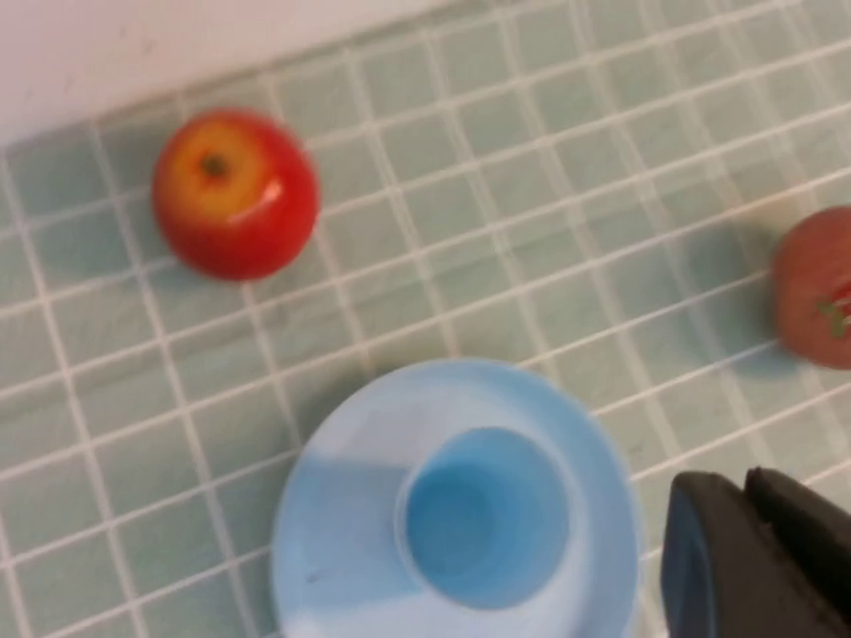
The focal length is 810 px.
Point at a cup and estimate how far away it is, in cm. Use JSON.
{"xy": [486, 520], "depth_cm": 43.5}
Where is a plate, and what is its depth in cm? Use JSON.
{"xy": [334, 533], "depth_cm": 43.3}
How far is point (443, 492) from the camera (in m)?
0.44
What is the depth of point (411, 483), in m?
0.44
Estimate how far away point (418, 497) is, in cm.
43.9
